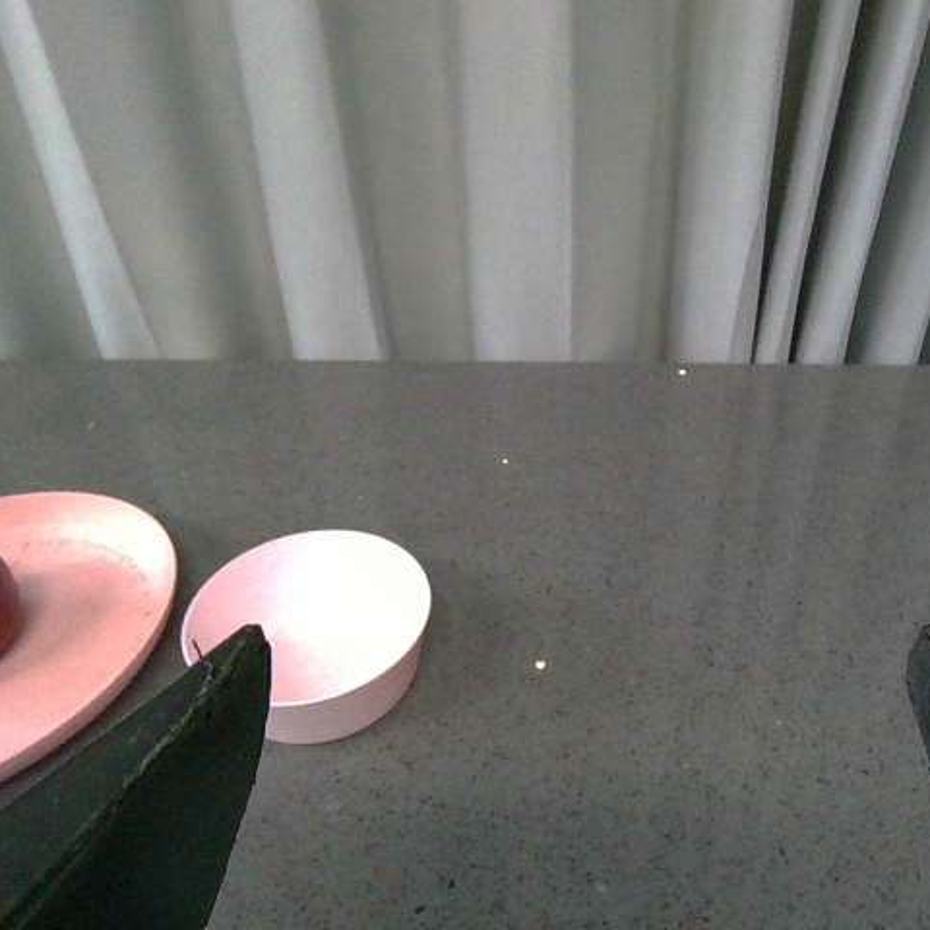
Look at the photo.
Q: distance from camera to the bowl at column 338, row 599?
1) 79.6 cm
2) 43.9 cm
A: 2
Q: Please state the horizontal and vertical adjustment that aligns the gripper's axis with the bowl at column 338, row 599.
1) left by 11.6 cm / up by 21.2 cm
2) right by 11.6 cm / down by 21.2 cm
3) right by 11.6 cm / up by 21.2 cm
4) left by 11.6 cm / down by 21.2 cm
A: 4
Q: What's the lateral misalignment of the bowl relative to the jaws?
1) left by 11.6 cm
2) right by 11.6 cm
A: 1
